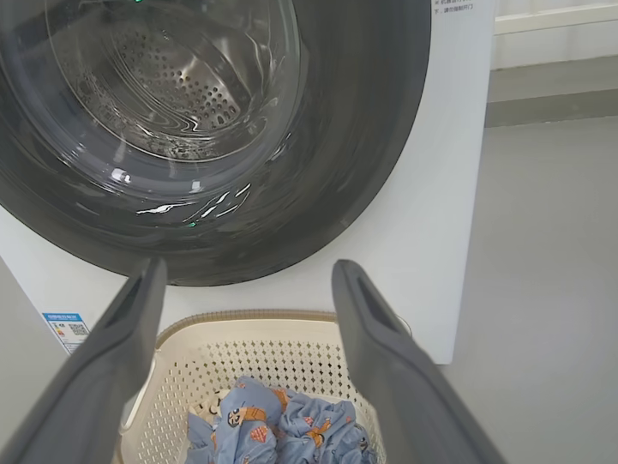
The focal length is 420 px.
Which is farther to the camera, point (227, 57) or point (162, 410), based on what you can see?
point (162, 410)

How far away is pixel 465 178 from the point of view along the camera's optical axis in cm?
43.0

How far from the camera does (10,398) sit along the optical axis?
0.616m

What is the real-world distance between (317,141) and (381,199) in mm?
105

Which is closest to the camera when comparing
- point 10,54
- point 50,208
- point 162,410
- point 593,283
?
point 10,54

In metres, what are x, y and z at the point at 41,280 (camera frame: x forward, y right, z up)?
(0.540, -0.376, -0.069)

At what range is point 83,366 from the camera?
68 millimetres

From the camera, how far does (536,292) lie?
729mm

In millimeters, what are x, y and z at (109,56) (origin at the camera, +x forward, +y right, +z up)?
(416, -209, 186)

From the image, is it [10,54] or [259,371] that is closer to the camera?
[10,54]

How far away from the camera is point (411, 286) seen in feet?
1.685

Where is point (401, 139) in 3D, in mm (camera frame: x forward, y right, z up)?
(353, 71, 74)

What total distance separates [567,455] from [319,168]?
1.443 feet

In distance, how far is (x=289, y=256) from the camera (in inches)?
17.08

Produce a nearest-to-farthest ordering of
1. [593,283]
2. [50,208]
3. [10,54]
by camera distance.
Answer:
1. [10,54]
2. [50,208]
3. [593,283]

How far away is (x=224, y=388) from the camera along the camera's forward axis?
1.967 feet

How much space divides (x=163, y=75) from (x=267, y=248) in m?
0.217

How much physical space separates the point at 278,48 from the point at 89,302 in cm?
42.6

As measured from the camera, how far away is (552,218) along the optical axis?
2.885 feet

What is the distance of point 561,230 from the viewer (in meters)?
0.846

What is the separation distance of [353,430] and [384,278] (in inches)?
6.93

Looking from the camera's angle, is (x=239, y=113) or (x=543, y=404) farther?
(x=543, y=404)

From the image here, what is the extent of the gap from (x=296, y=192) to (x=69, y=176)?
0.256 m
